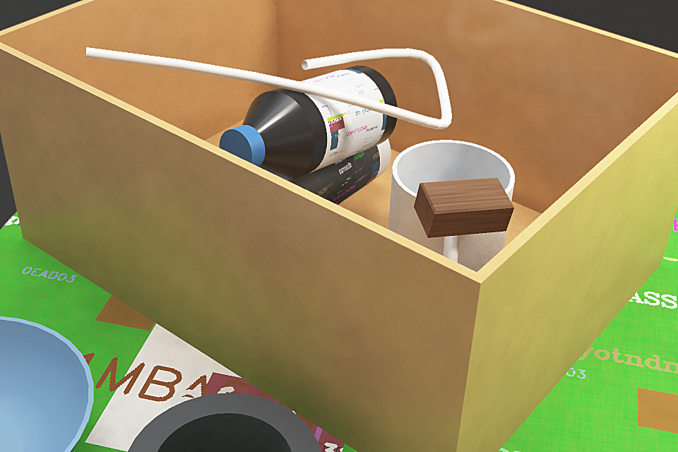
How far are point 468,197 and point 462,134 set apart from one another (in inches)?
7.68

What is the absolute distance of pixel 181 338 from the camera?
0.66m

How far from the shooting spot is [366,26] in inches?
32.27

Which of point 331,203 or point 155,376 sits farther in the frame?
point 155,376

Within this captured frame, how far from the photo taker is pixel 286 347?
58.6 centimetres

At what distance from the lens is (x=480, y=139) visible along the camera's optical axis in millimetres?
797

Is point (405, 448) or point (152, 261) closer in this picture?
point (405, 448)

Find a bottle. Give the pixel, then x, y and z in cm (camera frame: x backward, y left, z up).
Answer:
[312, 124], at (-65.2, 1.8, 6.9)

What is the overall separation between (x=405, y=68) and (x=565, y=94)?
150 mm

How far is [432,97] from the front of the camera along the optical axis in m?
0.81

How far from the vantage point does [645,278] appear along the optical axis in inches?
28.43

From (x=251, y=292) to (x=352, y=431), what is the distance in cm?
10.4

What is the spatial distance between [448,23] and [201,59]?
21.5 cm

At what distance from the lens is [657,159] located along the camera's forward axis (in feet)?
2.02

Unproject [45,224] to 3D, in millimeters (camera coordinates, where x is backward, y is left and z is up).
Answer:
(-717, 220, 1)

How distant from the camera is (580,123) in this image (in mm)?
728

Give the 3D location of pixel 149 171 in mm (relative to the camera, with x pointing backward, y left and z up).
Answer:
(-593, 117, 34)

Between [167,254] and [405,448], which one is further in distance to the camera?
[167,254]
